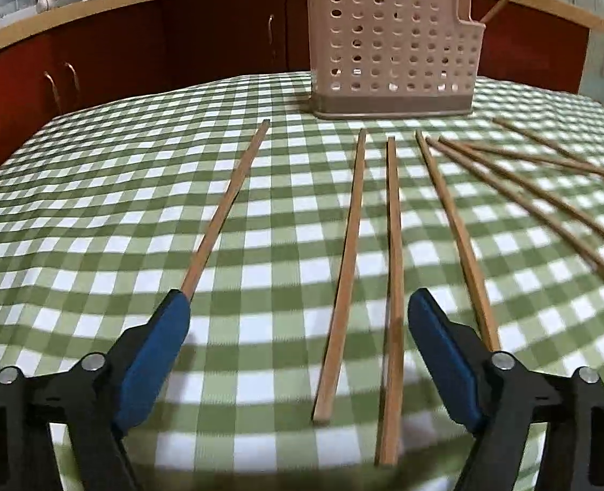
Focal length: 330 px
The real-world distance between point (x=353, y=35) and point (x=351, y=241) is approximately 194 mm.
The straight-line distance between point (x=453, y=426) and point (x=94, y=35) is 824 mm.
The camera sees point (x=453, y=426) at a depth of 103 mm.
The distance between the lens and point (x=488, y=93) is 379 mm.
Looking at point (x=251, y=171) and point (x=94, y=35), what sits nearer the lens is point (x=251, y=171).
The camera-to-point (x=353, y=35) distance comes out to 246 mm.
